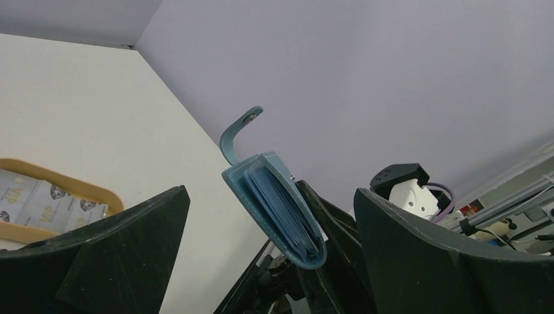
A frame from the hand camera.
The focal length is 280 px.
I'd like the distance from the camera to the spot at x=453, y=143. I'd estimate 75 cm.
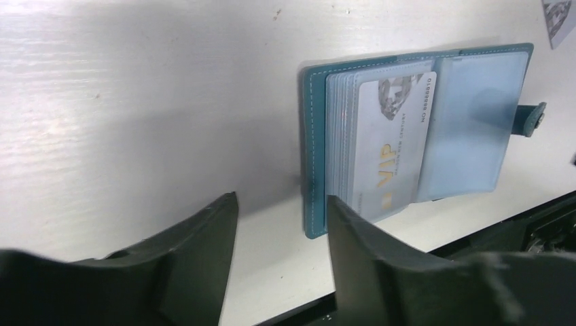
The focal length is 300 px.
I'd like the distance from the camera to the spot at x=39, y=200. I'd estimate 12 cm.
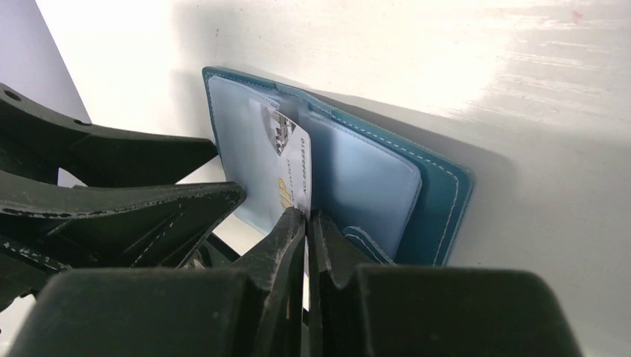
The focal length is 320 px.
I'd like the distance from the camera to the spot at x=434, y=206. I'd estimate 11 cm.
